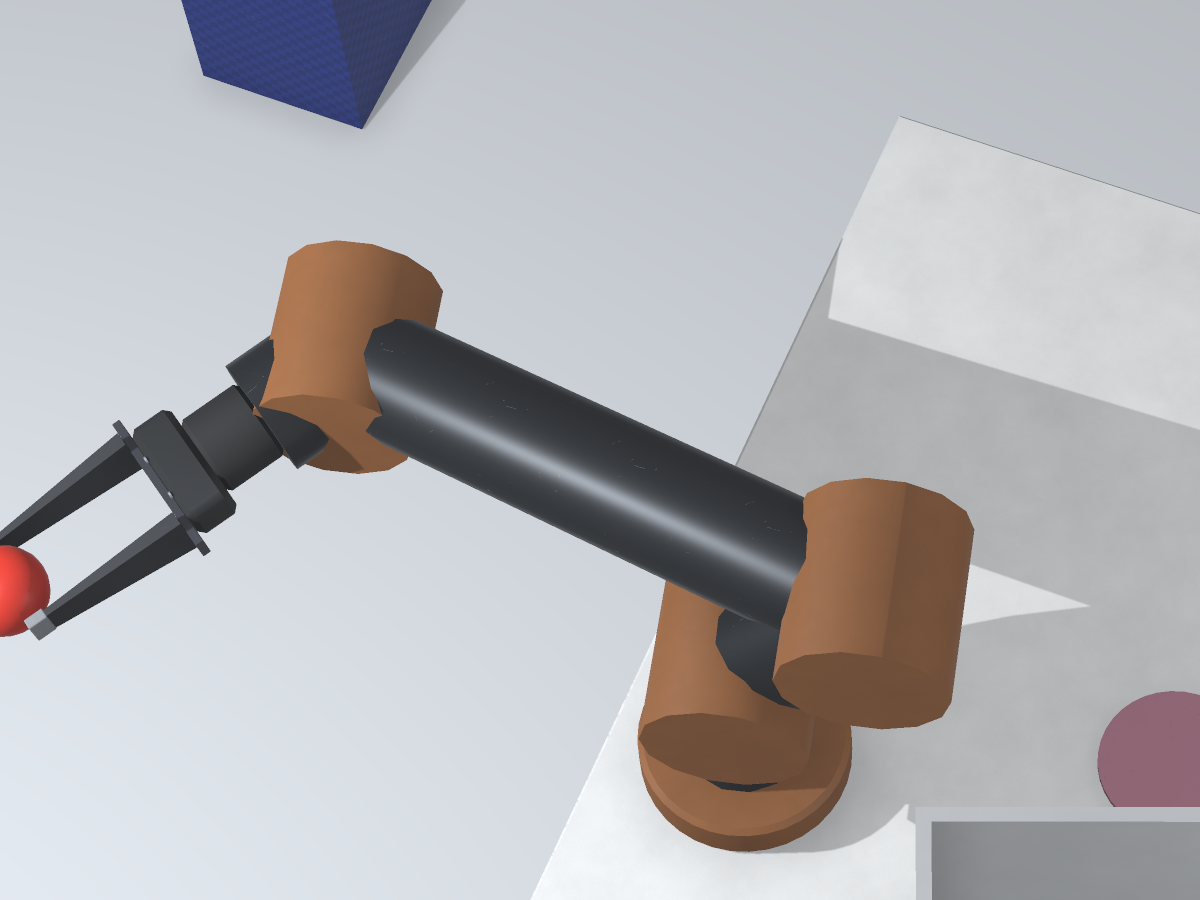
Seen from the camera, the surface at (1165,699) lies at a depth of 2.66 meters.
Between the surface at (621,847) and the surface at (452,485), the nearer to the camera turns out to be the surface at (621,847).
The straight-line distance between the surface at (330,475) and the surface at (621,847) is 1.00 meters.
The estimated depth of the surface at (720,243) from the camera is 3.67 meters.
Looking at the surface at (102,491) and the surface at (330,475), the camera sits closer to the surface at (102,491).
